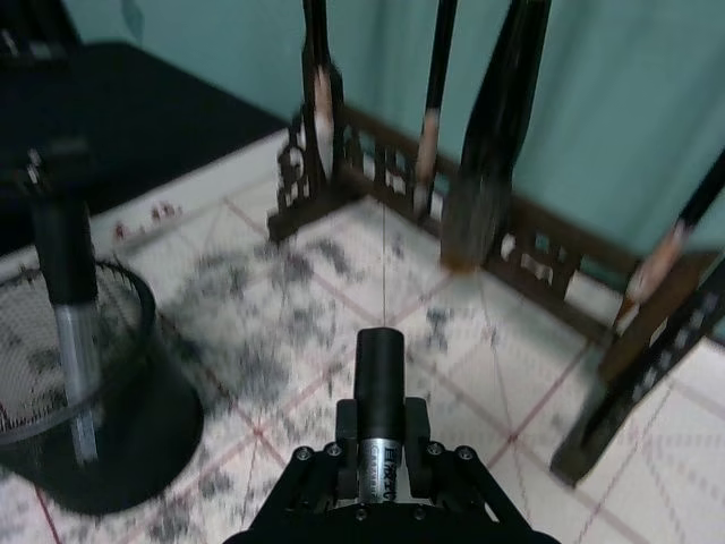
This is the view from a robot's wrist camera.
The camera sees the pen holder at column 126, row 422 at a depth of 19.1 cm.
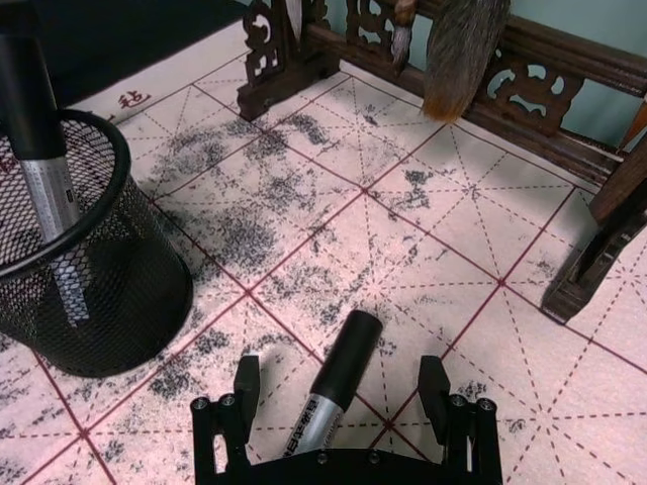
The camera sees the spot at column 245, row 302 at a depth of 22.3 cm.
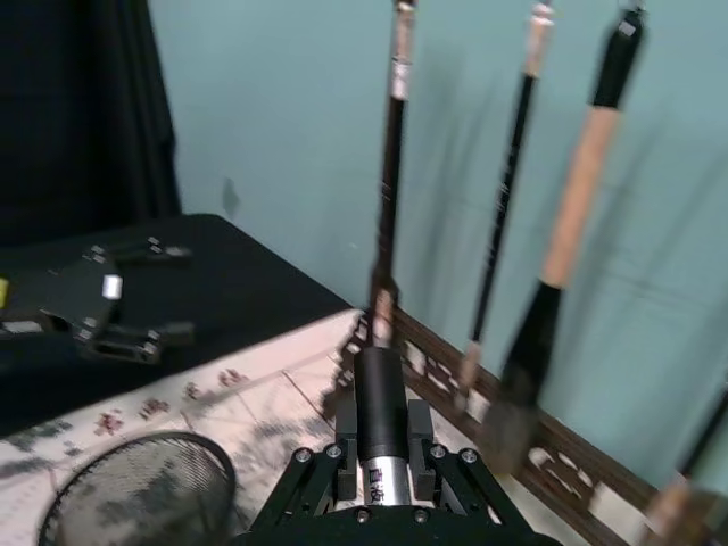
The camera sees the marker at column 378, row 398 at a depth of 16.3 cm.
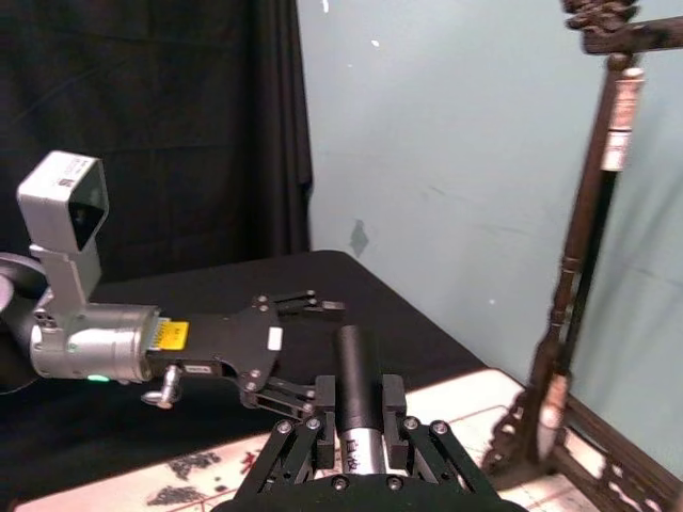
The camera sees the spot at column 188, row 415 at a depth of 41.8 cm.
